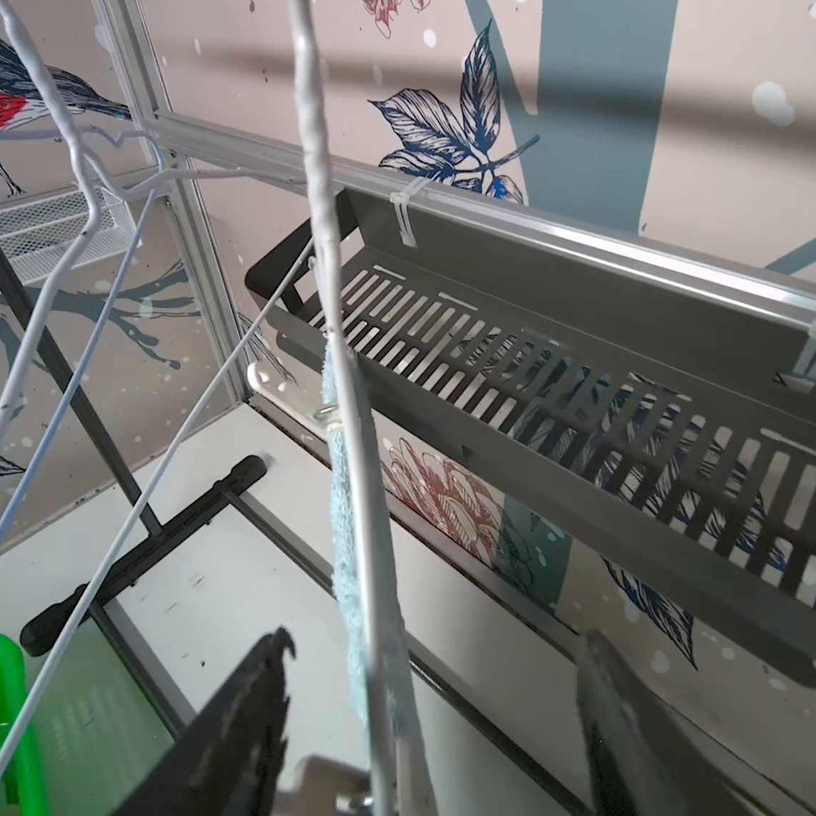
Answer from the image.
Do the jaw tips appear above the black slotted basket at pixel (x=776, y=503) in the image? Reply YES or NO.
NO

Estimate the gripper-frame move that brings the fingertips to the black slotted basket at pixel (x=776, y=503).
171 millimetres to the right, 71 millimetres down and 129 millimetres forward

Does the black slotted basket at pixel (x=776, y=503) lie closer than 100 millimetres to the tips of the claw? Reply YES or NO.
NO

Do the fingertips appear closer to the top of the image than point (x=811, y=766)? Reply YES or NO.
YES

